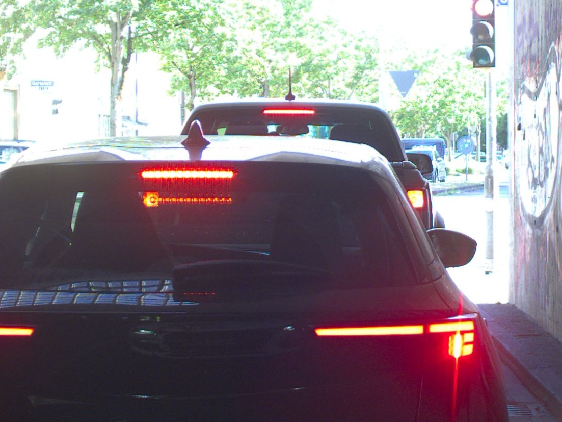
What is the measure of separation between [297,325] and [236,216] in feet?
1.71

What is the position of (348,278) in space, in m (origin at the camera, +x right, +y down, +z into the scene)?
(0.18, 0.18, 4.63)

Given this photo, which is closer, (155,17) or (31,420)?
(31,420)

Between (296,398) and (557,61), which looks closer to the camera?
(296,398)

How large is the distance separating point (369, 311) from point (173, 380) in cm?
54

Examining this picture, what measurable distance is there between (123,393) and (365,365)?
603 millimetres

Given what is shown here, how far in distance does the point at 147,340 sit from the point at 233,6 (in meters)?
54.2

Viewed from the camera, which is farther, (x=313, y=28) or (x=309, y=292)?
(x=313, y=28)

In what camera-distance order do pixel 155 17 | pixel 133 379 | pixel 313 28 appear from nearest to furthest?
pixel 133 379
pixel 155 17
pixel 313 28

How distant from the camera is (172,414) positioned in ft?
14.1

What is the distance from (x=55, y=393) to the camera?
434 centimetres

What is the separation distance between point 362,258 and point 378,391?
0.41 metres

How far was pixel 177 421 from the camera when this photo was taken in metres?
4.30

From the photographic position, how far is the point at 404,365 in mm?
4364

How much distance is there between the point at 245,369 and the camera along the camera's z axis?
172 inches

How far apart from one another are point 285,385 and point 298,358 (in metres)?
0.07

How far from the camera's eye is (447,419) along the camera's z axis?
439cm

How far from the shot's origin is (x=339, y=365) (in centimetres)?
429

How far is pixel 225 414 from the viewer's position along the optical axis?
426cm

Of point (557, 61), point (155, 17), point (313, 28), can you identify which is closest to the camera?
point (557, 61)

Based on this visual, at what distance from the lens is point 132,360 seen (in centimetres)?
429

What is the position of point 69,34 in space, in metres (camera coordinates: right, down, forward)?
(-7.29, -6.03, 60.34)

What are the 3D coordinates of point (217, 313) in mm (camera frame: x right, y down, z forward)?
(-160, 256, 4403)
